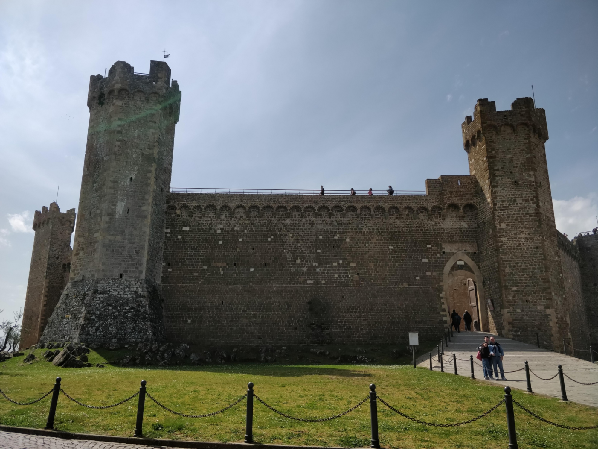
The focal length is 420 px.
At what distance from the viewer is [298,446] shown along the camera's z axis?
6.77 metres

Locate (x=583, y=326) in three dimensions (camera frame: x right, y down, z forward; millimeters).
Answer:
(18428, 6575, 27516)

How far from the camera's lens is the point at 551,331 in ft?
65.0

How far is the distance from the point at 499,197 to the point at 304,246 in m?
10.6

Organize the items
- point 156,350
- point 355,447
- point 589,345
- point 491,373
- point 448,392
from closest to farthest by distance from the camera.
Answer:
point 355,447 → point 448,392 → point 491,373 → point 156,350 → point 589,345

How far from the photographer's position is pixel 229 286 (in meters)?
22.7

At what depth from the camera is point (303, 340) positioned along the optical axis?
21844 mm

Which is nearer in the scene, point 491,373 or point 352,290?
point 491,373

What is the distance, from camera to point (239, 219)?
24.0m

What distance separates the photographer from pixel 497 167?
74.8 ft

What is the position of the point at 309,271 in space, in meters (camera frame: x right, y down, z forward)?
(0.59, 2.55, 23.11)

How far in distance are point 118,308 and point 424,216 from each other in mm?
16757

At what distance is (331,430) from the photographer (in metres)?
7.59

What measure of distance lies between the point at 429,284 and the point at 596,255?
1604cm

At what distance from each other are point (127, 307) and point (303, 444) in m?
15.1

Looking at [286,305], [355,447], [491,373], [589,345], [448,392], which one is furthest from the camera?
[589,345]

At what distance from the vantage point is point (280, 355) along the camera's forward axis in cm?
2019

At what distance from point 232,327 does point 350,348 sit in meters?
6.15

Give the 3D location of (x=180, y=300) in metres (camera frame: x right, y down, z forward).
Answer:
(-6.24, 4.02, 22.42)

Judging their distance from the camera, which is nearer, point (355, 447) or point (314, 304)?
point (355, 447)

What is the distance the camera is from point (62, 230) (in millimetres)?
31547

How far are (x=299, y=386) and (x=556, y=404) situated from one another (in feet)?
20.0

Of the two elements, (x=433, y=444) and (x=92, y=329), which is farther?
(x=92, y=329)
